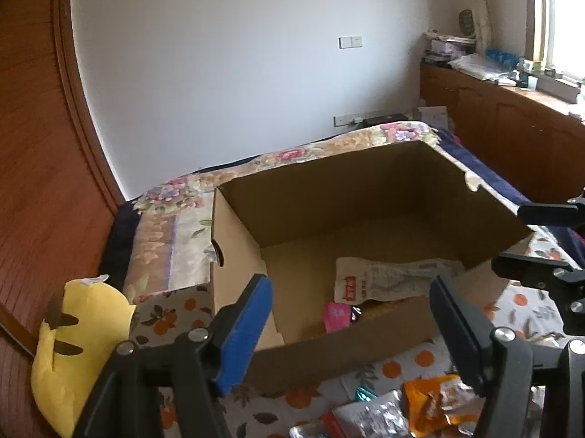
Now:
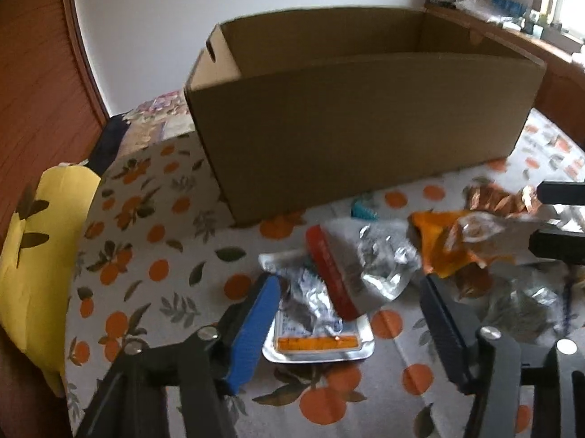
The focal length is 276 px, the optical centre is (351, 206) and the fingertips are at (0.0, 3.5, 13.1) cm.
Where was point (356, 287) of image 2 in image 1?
out of view
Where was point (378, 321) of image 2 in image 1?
out of view
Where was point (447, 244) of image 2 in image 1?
[429, 412]
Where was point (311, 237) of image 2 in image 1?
[326, 419]
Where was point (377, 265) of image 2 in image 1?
[374, 437]
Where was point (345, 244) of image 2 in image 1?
[351, 424]
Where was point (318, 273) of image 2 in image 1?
out of view
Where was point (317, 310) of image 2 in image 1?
out of view
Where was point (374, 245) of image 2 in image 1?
[372, 423]
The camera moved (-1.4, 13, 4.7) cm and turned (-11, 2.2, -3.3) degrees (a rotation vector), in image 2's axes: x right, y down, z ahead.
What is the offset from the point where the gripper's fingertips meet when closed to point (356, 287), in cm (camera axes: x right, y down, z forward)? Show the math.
Match in image 1: out of view, so can't triangulate
Depth ≈ 16.5 cm
Right of the camera ≈ 0.3 cm
Down from the camera ≈ 5.0 cm
Offset = (right, down, depth) - fingertips = (0.3, 5.0, 16.5) - (0.0, 3.5, 13.1) = (0.3, 1.5, 3.4) cm
Between the fingers? no
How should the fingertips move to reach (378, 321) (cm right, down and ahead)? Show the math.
Match in image 1: out of view, so can't triangulate
Depth ≈ 16.7 cm
Right of the camera ≈ 1.7 cm
Down from the camera ≈ 7.4 cm
Offset = (right, down, depth) - fingertips = (1.7, 7.4, 16.7) - (0.0, 3.5, 13.1) = (1.7, 3.9, 3.6) cm
Between the fingers? no
